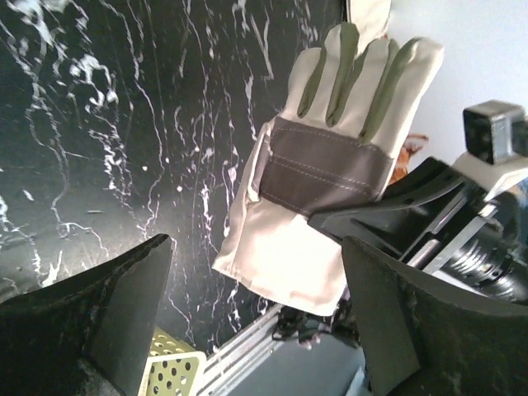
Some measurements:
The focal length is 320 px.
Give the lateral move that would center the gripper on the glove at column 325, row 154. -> Right: 55 mm.
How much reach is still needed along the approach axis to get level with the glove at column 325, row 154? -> Around 118 mm.
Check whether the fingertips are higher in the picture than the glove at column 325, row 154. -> No.
